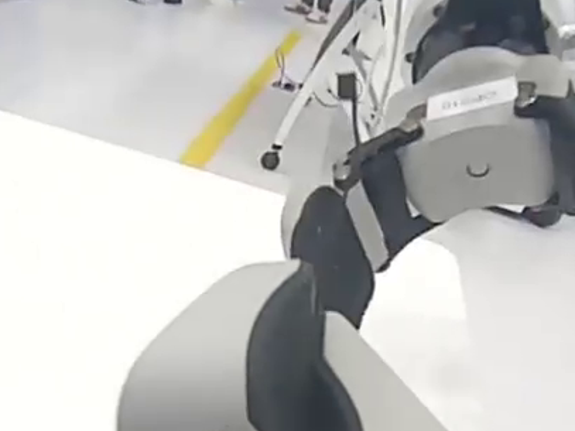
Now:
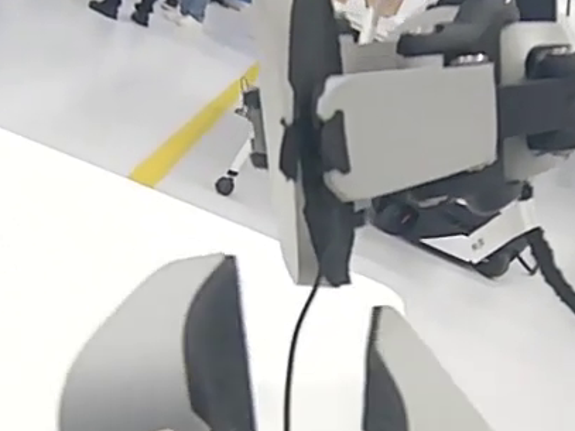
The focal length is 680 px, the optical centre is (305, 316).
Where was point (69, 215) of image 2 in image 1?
[137, 204]
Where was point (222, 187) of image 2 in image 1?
[268, 161]
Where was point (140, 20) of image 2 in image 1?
[171, 1]
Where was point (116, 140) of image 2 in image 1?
[162, 125]
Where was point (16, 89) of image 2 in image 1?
[61, 85]
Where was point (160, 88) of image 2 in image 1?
[198, 68]
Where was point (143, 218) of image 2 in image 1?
[204, 200]
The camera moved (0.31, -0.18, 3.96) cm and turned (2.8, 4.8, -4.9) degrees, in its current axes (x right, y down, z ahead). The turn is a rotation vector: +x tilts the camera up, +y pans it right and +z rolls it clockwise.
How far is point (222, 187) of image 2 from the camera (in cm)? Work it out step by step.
In image 1: (268, 161)
Lens distortion: small
With the camera's turn undone = (268, 161) rotated by (-2.8, -4.8, 4.9) degrees = (223, 190)
Parallax in y = 190 − 187 = 3 px, too small to triangulate
Estimated depth ≈ 253.5 cm
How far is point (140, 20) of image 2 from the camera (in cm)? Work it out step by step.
In image 1: (171, 1)
Lens distortion: small
With the camera's turn undone = (171, 1) rotated by (-2.8, -4.8, 4.9) degrees = (141, 23)
Parallax in y = 23 − 20 = 3 px, too small to triangulate
Estimated depth ≈ 439.0 cm
